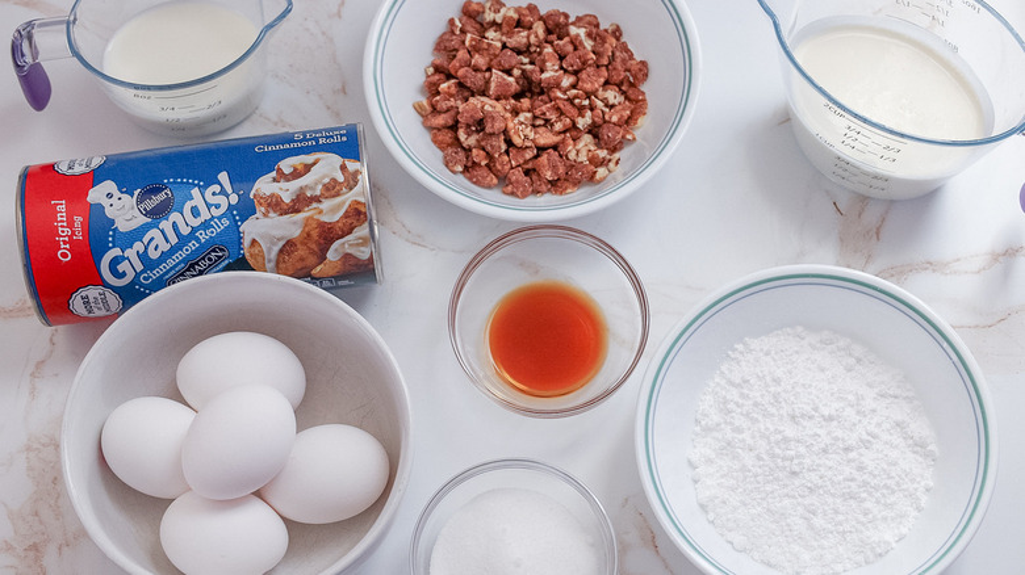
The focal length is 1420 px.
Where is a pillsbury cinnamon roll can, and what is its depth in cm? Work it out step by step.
Pixel: (195, 218)
Endpoints: (21, 242), (368, 194)
Size in the image = sqrt((368 - 21)^2 + (242 - 194)^2) = 350 px
True size ≈ 16.1 cm
Distance = focal length * true size / size in the image = 1420 * 16.1 / 350 = 65.3 cm
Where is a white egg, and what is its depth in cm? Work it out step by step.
Pixel: (329, 475)
Endpoints: (270, 503), (384, 449)
Size in the image = sqrt((384 - 270)^2 + (503 - 449)^2) = 126 px
True size ≈ 5.6 cm
Distance = focal length * true size / size in the image = 1420 * 5.6 / 126 = 63.1 cm
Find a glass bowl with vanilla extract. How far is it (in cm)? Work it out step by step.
Pixel: (548, 319)
Endpoints: (448, 317), (648, 324)
Size in the image = sqrt((648 - 448)^2 + (324 - 317)^2) = 200 px
True size ≈ 9.9 cm
Distance = focal length * true size / size in the image = 1420 * 9.9 / 200 = 70.3 cm
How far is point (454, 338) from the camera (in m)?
0.686
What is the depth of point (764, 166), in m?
0.725
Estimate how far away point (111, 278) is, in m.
0.646
